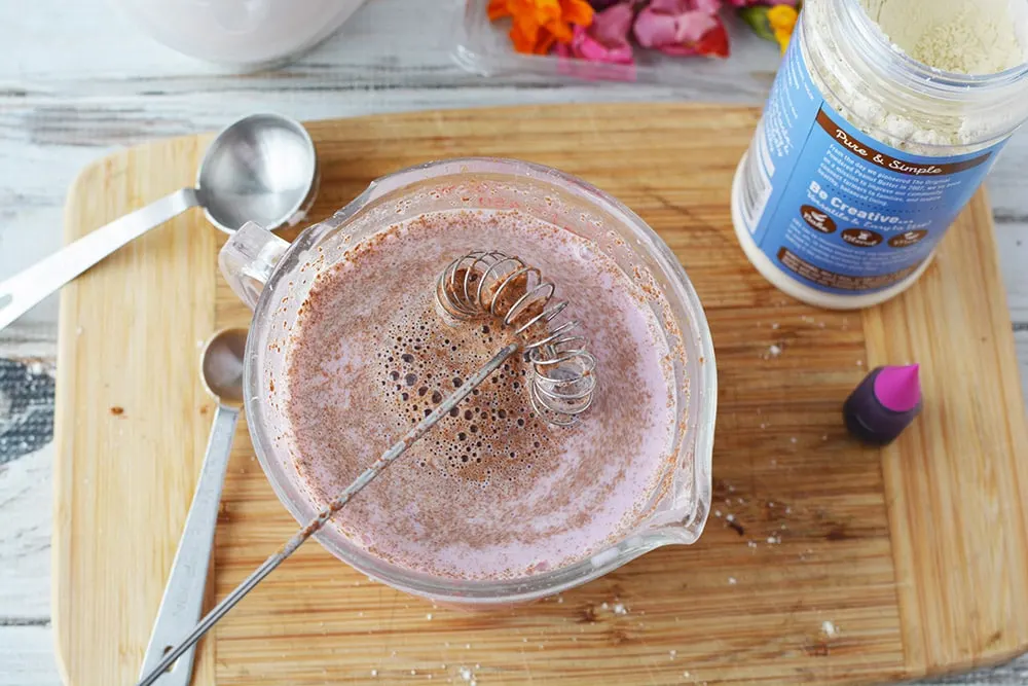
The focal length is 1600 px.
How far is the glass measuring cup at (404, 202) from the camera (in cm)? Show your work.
Edge pixels: (244, 379), (718, 382)
Physical size ≈ 15.7 cm
Size in the image = sqrt((718 - 244)^2 + (382 - 379)^2) = 474 px
Depth = focal length * physical size / size in the image = 1600 * 15.7 / 474 = 53.0 cm
